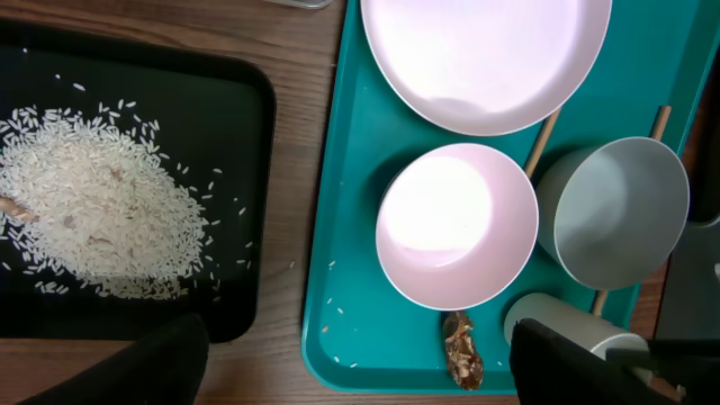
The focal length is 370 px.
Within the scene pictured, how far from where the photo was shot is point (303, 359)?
290mm

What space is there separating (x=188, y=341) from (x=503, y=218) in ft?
0.829

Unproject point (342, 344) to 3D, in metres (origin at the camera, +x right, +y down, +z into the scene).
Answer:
(-0.016, 0.119, 0.309)

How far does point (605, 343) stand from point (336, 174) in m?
0.233

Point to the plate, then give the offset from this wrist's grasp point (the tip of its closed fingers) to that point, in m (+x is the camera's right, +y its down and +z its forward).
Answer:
(484, 56), offset (0.094, -0.145, 0.180)

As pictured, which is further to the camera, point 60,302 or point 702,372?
point 60,302

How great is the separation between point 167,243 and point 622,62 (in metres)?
0.389

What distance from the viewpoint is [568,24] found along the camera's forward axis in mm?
278

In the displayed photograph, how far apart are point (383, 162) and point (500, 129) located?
3.57 inches

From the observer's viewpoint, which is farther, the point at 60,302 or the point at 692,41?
the point at 692,41

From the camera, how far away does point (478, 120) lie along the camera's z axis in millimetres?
278

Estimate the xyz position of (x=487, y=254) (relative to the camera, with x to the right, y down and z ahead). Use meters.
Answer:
(0.101, 0.041, 0.292)

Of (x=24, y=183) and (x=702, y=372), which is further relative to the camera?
(x=24, y=183)

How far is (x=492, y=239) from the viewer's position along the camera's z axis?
0.963 ft

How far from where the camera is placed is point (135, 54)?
0.237 metres

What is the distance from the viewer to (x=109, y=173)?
0.812 feet

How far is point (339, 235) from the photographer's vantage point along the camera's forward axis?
0.946 feet

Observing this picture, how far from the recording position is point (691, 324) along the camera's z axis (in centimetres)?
33.8
